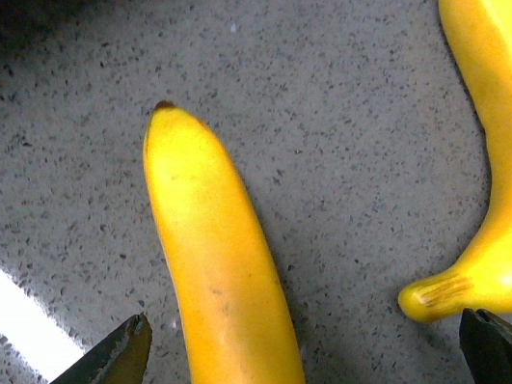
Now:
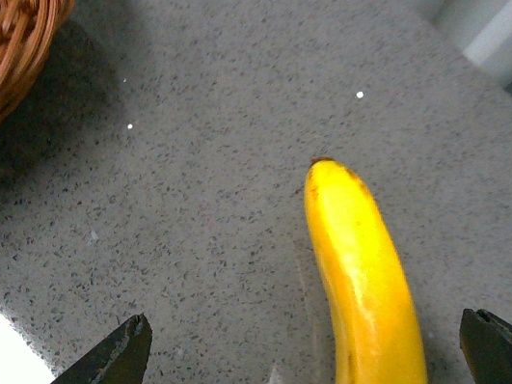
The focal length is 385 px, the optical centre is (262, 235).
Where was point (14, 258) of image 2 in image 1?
[159, 33]
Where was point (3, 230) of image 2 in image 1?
[142, 6]
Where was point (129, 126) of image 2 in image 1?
out of view
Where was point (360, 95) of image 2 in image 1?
out of view
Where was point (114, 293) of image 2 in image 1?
[265, 72]
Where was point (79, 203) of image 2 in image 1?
out of view
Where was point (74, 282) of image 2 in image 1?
[224, 59]
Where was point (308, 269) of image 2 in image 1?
[451, 65]
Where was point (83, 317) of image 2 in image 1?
[238, 92]
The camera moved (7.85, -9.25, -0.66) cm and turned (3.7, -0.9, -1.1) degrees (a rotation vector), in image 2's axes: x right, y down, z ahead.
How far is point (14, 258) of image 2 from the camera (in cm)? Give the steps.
In image 1: (159, 33)
Lens distortion: small
Without the rotation = (159, 33) rotated by (-3.7, 0.9, 1.1) degrees = (172, 63)
Shift in y = 63 - 258 = -195 px
Pixels from centre = 63 - 235 = -172 px
Depth = (focal length · move down - pixels from centre · move ahead) / shift = (385 · (-9.25) - (-172) · (-0.66)) / (-195) = (-3561.25 - 113.52) / (-195) = -3674.77 / (-195) = 18.8 cm
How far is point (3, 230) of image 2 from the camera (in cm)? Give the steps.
In image 1: (142, 6)
Lens distortion: small
Without the rotation = (142, 6) rotated by (-3.7, 0.9, 1.1) degrees = (157, 37)
Shift in y = 37 - 230 = -193 px
Pixels from centre = 37 - 235 = -198 px
Depth = (focal length · move down - pixels from centre · move ahead) / shift = (385 · (-9.25) - (-198) · (-0.66)) / (-193) = (-3561.25 - 130.68) / (-193) = -3691.93 / (-193) = 19.1 cm
